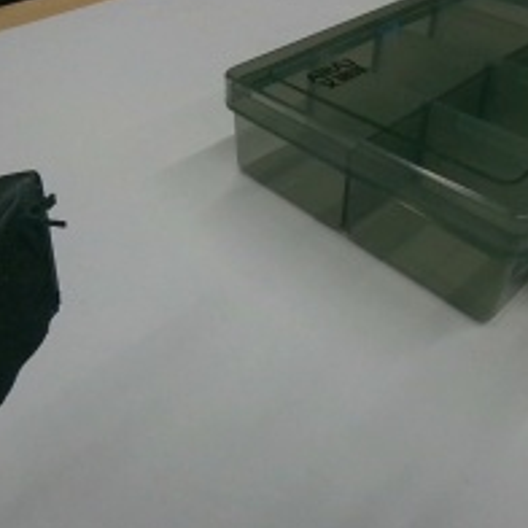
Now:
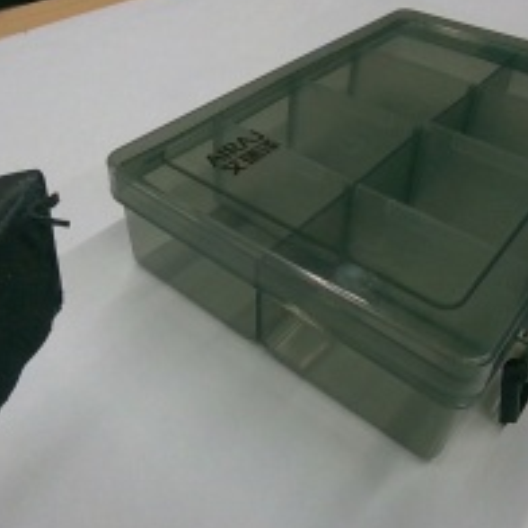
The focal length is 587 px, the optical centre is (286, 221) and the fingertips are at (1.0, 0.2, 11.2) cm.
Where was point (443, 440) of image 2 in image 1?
[497, 307]
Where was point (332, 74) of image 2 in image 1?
[416, 21]
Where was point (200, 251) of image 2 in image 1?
[301, 147]
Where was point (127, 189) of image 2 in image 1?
[241, 99]
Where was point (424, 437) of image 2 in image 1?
[481, 300]
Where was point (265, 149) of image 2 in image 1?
[355, 72]
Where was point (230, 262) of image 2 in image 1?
[325, 153]
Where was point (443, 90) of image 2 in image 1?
[515, 36]
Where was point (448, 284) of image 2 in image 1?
[508, 167]
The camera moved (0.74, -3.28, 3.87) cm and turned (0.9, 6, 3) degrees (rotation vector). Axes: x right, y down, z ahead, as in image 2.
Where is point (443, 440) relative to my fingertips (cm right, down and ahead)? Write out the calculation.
Same point in image 1: (497, 307)
Lens distortion: small
Without the rotation = (497, 307) rotated by (-0.9, -6, -3) degrees = (435, 304)
Parallax in y = 304 - 440 = -136 px
Pixels from centre = 304 - 221 = 83 px
Depth = (focal length * move down - pixels from centre * move ahead) / parallax = (587 * (-3.28) - 83 * 3.87) / (-136) = (-1925.36 - 321.21) / (-136) = -2246.57 / (-136) = 16.5 cm
Right of the camera = (x - centre x) * depth / focal length = (443 - 286) * 16.5 / 587 = 4.4 cm
Down from the camera = (y - centre y) * depth / focal length = (440 - 221) * 16.5 / 587 = 6.2 cm
From the fingertips = (right, down, depth) - fingertips = (4.4, 6.2, 16.5) - (1.0, 0.2, 11.2) = (3.4, 6.0, 5.3) cm
Between the fingers? no
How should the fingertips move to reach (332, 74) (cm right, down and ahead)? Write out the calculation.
Same point in image 1: (416, 21)
Lens distortion: small
Without the rotation = (416, 21) rotated by (-0.9, -6, -3) degrees = (342, 30)
Parallax in y = 30 - 74 = -44 px
Pixels from centre = 30 - 221 = -191 px
Depth = (focal length * move down - pixels from centre * move ahead) / parallax = (587 * (-3.28) - (-191) * 3.87) / (-44) = (-1925.36 - (-739.17)) / (-44) = -1186.19 / (-44) = 27.0 cm
Right of the camera = (x - centre x) * depth / focal length = (332 - 286) * 27.0 / 587 = 2.1 cm
Down from the camera = (y - centre y) * depth / focal length = (74 - 221) * 27.0 / 587 = -6.8 cm
From the fingertips = (right, down, depth) - fingertips = (2.1, -6.8, 27.0) - (1.0, 0.2, 11.2) = (1.1, -7.0, 15.8) cm
Between the fingers? no
